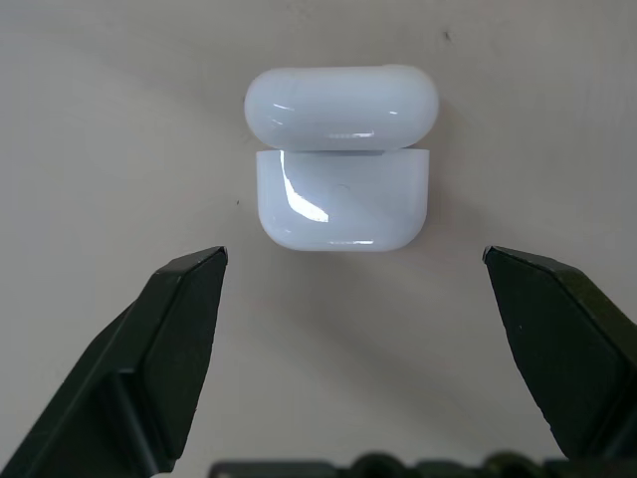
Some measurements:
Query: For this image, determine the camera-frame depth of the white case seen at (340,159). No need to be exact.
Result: 108 mm
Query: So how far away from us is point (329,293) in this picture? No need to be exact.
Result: 123 mm
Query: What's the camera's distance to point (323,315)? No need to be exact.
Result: 123 mm
